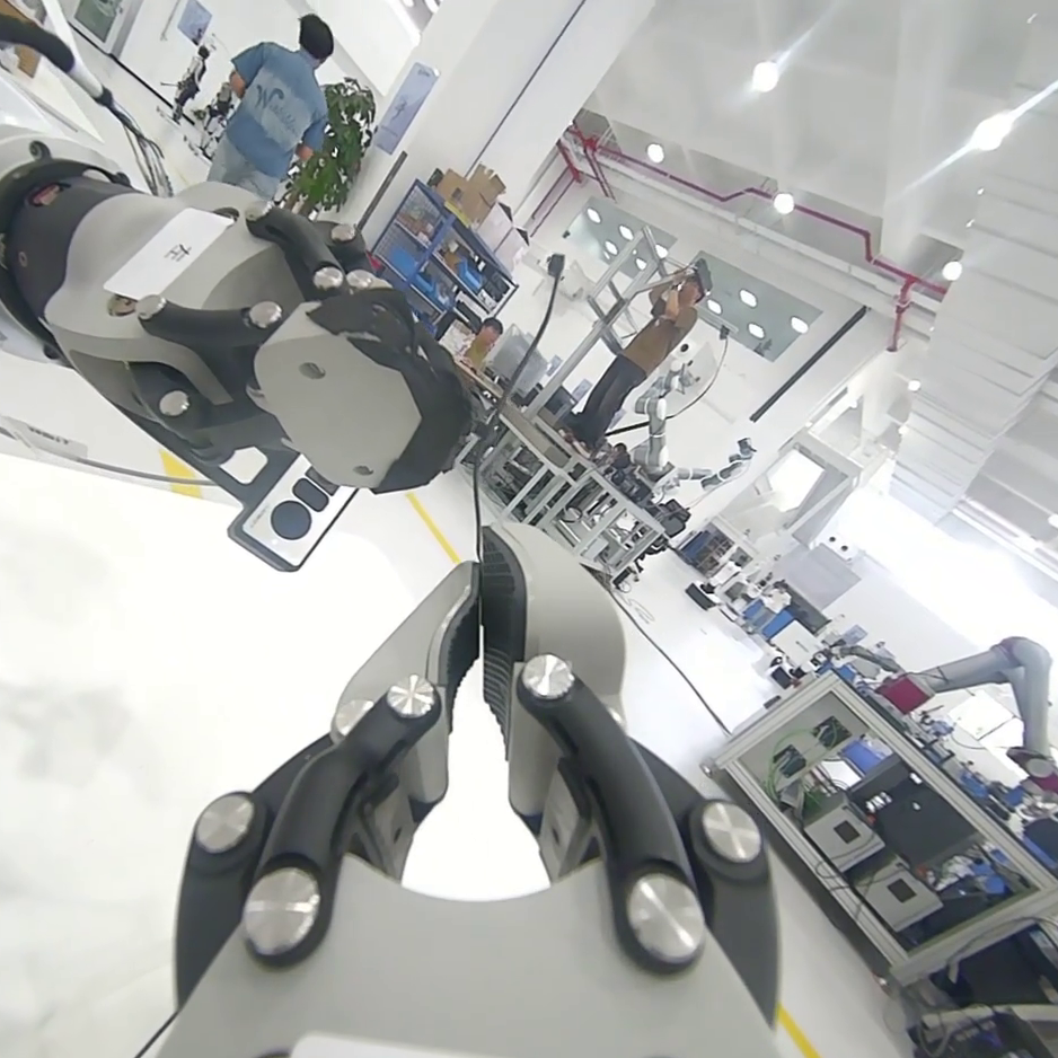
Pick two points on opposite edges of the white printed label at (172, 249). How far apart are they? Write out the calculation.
Physical span ≈ 3.7 cm
Edge pixels: (124, 296), (212, 213)
Apparent span = √((212 − 124)² + (296 − 213)²) = 121 px
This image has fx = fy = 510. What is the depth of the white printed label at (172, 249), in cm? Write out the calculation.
Distance from the camera = focal length × physical span ÷ apparent span = 510 × 3.7 ÷ 121 = 15.6 cm
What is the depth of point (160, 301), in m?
0.129
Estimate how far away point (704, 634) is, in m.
5.474
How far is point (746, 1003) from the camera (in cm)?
5.0
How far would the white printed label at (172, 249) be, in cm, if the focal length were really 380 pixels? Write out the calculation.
Distance from the camera = focal length × physical span ÷ apparent span = 380 × 3.7 ÷ 121 = 11.6 cm
